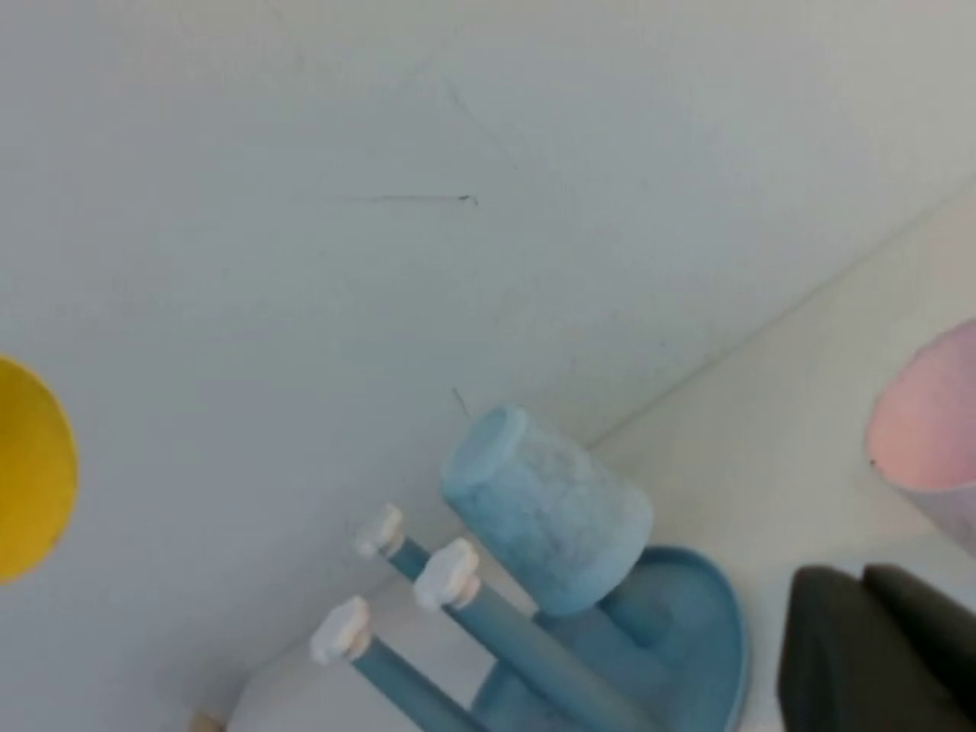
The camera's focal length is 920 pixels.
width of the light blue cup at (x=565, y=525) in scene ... 7cm
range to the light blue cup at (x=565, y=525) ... 42cm
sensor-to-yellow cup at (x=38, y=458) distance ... 30cm
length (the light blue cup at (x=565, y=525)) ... 10cm
